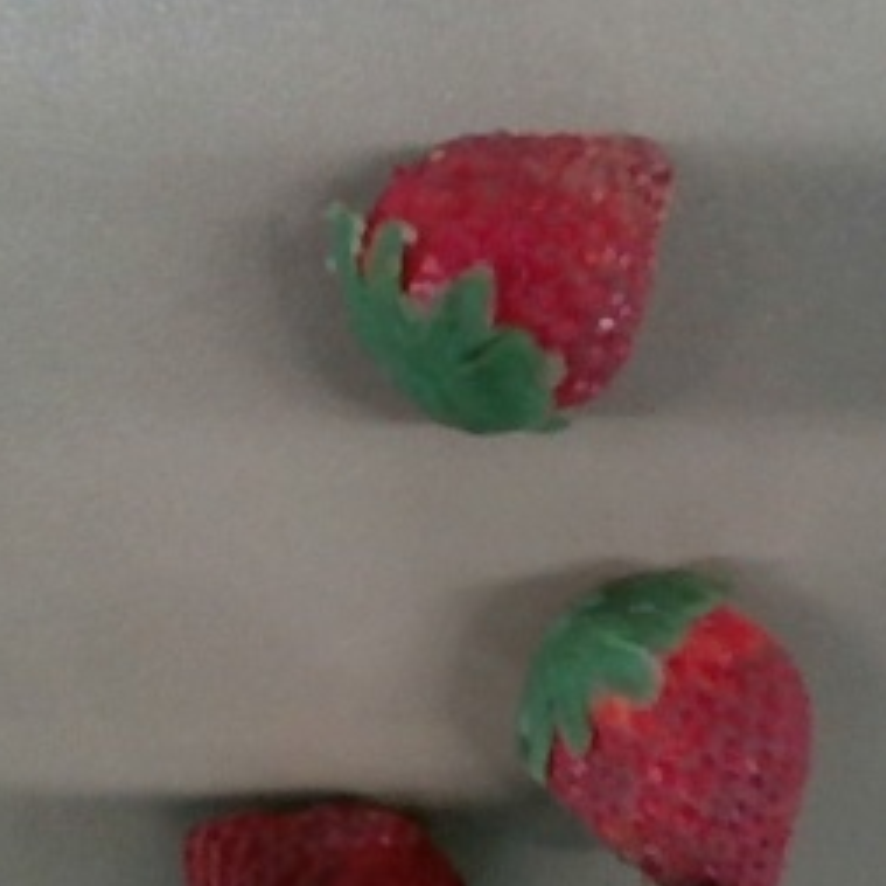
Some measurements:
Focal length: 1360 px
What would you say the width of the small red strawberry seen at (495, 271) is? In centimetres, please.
3.1 centimetres
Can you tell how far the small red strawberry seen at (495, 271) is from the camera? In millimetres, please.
128 millimetres
